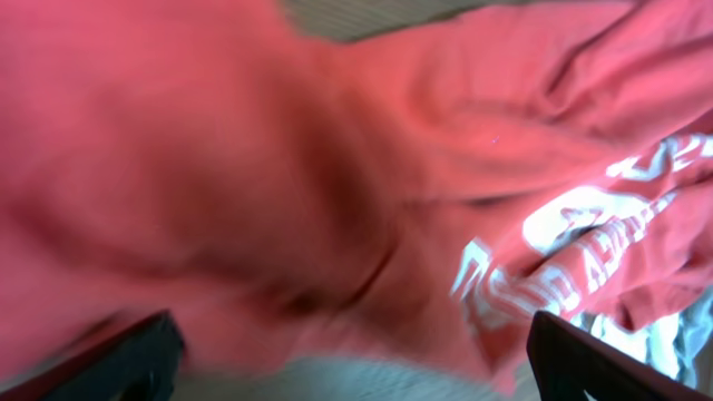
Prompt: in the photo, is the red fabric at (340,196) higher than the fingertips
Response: Yes.

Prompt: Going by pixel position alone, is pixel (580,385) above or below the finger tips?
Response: Pixel (580,385) appears below the finger tips in the image.

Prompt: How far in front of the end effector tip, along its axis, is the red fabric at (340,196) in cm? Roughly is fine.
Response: Close to 5 cm.

